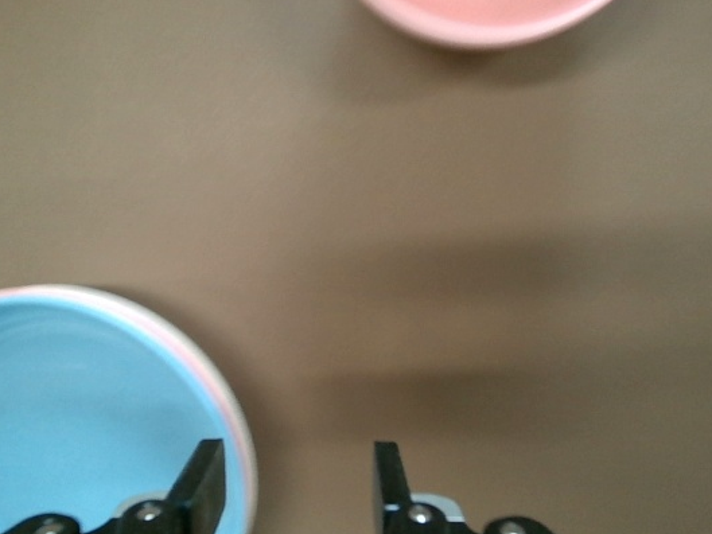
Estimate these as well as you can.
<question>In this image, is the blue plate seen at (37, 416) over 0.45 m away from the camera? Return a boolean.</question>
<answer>False</answer>
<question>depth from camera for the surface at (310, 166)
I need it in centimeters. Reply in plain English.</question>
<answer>Looking through the camera, the surface at (310, 166) is about 25.7 cm away.</answer>
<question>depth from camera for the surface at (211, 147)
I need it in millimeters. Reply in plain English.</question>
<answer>Along the camera's viewing axis, the surface at (211, 147) is 259 mm out.</answer>
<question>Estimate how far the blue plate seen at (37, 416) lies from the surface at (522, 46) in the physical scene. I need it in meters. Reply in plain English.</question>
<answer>The distance from the surface at (522, 46) to the blue plate seen at (37, 416) is 0.312 m.</answer>
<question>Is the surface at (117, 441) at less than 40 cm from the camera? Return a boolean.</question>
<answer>True</answer>
